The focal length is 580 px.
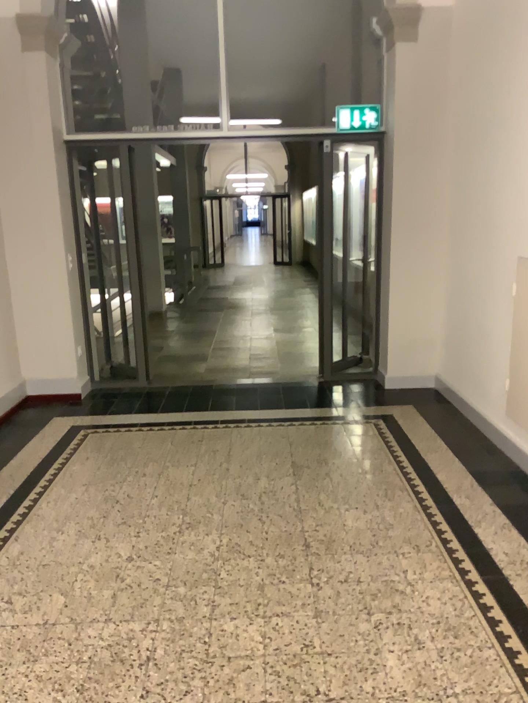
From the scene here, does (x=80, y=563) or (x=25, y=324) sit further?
(x=25, y=324)

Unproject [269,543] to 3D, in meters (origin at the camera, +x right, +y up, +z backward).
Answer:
(0.03, -0.93, -2.70)

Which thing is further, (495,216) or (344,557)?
(495,216)

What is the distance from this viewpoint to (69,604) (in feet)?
7.56

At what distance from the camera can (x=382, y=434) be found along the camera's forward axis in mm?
4023

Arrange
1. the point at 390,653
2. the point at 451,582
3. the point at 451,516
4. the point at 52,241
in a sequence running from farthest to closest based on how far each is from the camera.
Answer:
the point at 52,241 > the point at 451,516 > the point at 451,582 > the point at 390,653

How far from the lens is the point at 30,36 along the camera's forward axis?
14.5 feet

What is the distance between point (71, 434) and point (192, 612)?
224 centimetres

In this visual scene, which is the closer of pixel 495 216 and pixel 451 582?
pixel 451 582

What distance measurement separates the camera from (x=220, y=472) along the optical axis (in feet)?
11.4

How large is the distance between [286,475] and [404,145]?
2823 mm

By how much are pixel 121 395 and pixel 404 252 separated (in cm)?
264

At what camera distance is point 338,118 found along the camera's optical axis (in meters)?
4.91

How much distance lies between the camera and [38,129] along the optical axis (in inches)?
181

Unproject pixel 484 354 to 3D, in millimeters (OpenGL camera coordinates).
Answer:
(1481, -70, -3879)

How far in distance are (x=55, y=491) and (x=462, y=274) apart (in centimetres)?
318

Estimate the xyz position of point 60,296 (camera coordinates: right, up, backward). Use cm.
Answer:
(-170, 40, -485)

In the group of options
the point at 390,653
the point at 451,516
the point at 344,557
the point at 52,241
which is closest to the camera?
the point at 390,653

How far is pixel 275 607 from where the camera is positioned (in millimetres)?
2264

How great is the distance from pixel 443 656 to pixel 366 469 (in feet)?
5.00

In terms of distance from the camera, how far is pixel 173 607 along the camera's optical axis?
2.28 m

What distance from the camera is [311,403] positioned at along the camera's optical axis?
458 cm

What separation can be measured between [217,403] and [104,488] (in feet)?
4.79
